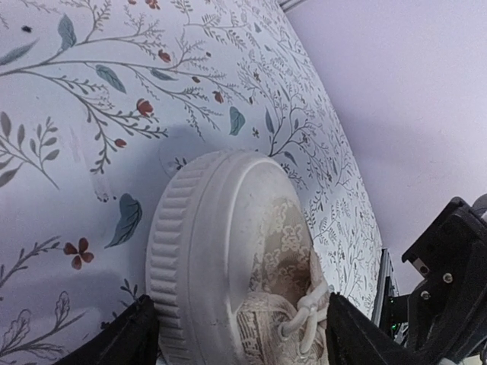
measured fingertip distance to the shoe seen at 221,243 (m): 0.030
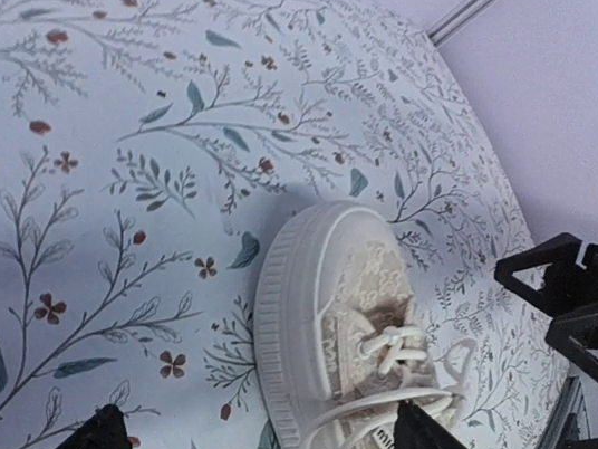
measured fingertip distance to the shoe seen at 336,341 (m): 0.082
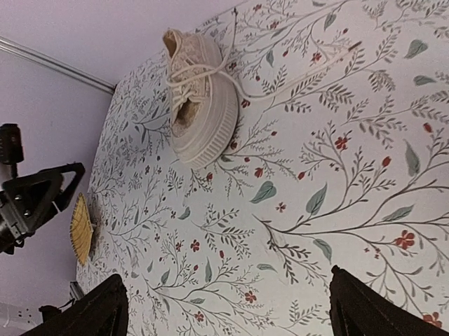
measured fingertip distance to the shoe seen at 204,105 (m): 0.231
